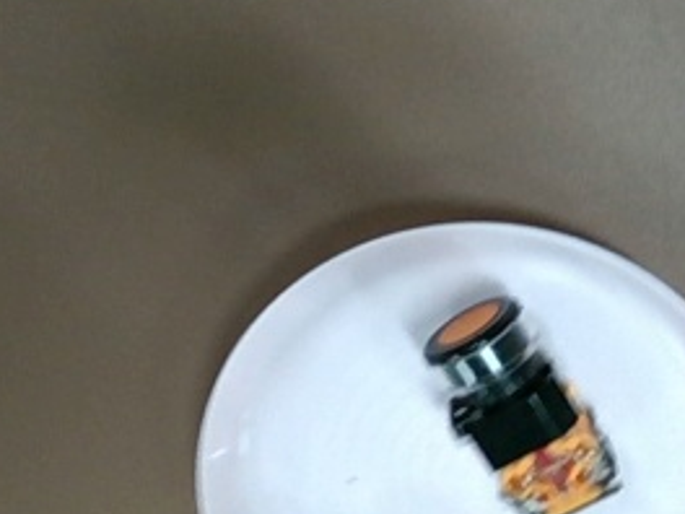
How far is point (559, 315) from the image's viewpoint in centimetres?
30.1

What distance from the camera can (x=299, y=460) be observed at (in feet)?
1.069

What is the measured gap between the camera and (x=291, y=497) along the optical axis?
0.329 meters

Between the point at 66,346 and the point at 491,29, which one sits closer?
the point at 491,29

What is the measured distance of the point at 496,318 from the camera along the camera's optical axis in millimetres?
289

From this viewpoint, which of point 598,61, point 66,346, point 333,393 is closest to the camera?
point 598,61

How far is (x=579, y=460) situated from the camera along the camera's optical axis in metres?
0.285

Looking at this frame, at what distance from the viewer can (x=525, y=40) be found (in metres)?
0.300

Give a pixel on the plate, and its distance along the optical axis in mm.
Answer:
(297,440), 324 mm

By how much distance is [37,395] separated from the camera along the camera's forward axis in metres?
0.348

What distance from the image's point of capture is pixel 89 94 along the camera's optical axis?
1.056 ft

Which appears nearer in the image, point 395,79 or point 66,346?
point 395,79

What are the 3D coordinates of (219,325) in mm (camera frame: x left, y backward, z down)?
(41, -334, 23)

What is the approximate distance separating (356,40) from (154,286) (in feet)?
0.344

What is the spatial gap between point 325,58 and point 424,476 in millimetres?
134

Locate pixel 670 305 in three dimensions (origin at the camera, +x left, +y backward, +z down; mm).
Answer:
(-96, -297, 14)

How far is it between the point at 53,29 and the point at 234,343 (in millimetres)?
117

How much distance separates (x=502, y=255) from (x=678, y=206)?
0.184 ft
